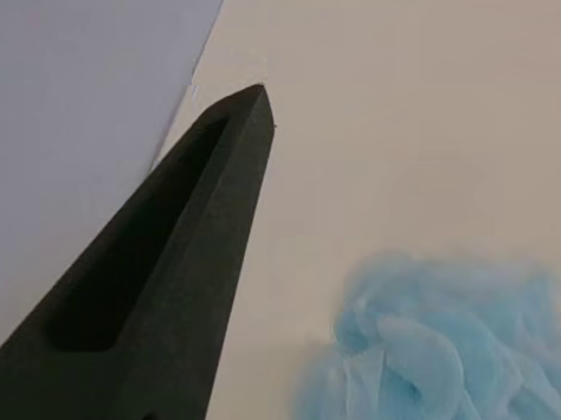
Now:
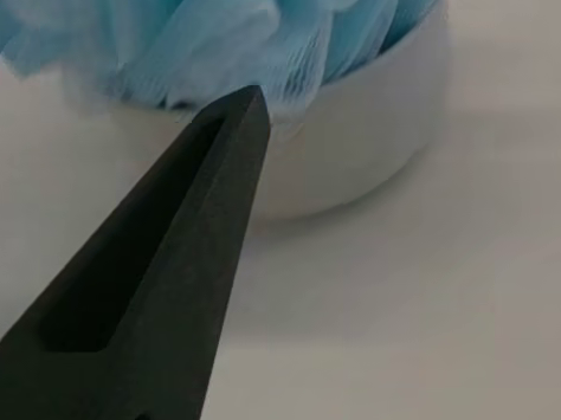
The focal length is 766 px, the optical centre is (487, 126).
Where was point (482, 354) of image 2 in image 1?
out of view
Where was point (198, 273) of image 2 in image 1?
on the gripper
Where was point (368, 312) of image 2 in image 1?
out of view
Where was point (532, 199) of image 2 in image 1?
out of view
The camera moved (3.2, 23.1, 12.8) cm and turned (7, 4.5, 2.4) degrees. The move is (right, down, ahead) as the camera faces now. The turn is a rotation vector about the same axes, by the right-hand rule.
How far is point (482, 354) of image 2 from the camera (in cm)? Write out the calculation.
Same point in image 1: out of view, so can't triangulate
Depth by eye ≈ 22.2 cm
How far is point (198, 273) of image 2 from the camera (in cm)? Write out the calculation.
Same point in image 1: it moves with the camera, so can't triangulate
Depth by eye ≈ 8.9 cm
